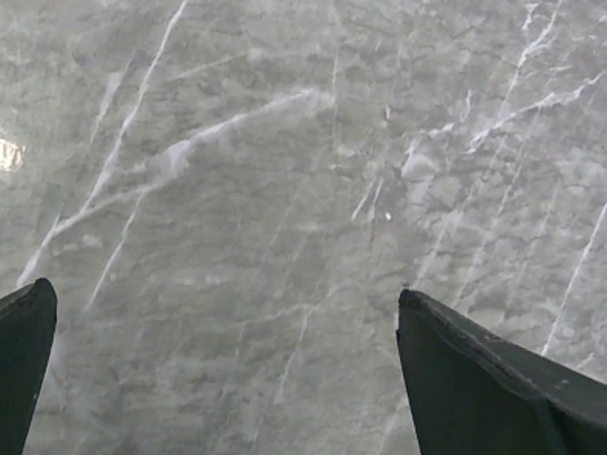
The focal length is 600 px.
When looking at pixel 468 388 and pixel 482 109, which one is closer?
pixel 468 388

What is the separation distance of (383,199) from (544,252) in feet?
0.398

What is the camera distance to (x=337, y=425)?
0.315 meters

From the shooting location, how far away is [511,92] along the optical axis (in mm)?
374

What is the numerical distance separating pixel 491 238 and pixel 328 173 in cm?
11.4

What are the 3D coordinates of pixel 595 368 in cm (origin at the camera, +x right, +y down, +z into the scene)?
(18.7, 9.1, 40.1)

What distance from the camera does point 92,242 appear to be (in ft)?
0.854

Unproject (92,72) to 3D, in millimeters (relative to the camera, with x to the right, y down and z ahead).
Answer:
(-95, -70, 262)

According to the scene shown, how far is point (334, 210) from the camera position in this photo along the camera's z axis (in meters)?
0.317

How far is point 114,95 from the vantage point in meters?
0.266

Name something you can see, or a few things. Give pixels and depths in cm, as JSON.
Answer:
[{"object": "table", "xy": [265, 57], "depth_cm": 30.1}]

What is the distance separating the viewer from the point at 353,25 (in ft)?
1.064

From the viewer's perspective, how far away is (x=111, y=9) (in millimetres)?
266

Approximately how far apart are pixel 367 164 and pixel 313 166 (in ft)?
0.107

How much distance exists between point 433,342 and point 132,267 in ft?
0.583

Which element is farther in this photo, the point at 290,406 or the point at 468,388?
the point at 290,406

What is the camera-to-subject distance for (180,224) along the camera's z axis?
0.916 ft

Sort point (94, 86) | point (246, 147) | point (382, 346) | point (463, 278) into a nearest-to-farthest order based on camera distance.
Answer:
point (94, 86)
point (246, 147)
point (382, 346)
point (463, 278)
